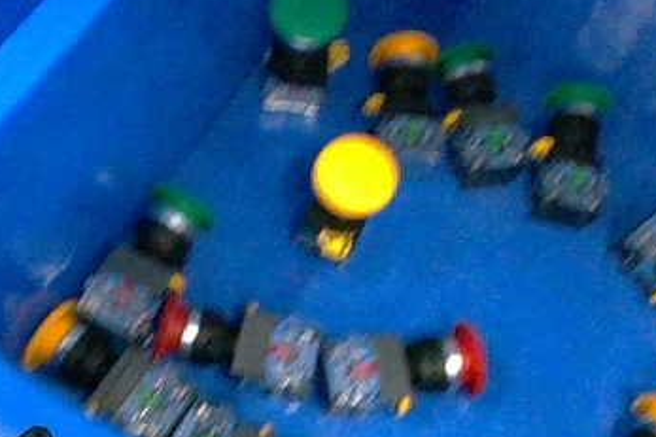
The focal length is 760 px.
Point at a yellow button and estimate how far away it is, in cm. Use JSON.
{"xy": [354, 178], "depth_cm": 33.8}
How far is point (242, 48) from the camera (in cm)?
37.2
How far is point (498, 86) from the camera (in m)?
0.43
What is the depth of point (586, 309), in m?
0.39
